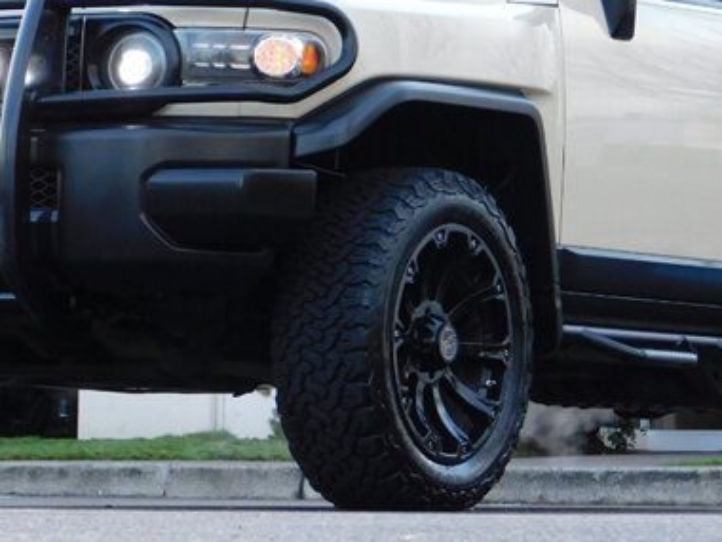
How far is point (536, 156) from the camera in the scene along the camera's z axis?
7513 millimetres

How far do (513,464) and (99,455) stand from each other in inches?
87.4

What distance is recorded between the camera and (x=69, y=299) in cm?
699

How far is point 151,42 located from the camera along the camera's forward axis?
22.4ft

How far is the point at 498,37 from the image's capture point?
7311 mm

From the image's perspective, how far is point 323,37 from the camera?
6832 mm

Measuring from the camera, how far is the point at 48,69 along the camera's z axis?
271 inches

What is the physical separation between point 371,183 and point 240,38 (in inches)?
18.8

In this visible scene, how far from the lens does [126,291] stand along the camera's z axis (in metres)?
6.89

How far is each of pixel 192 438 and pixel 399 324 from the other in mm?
10592

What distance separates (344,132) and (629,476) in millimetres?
6732

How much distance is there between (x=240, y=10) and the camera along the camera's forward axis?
22.5 feet

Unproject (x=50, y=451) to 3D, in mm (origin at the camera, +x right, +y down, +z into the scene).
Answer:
(-1621, 941, 15589)

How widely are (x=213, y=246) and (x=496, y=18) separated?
1.03 meters

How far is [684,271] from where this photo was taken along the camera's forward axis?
816 cm

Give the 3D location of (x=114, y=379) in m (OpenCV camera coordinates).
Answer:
(-0.62, 0.27, 7.49)

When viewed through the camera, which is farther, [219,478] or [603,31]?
[219,478]

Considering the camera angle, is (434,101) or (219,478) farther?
(219,478)

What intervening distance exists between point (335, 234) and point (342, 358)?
0.30 metres

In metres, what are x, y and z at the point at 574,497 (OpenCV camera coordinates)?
(0.96, 1.01, 13.37)

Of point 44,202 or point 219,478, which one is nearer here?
point 44,202
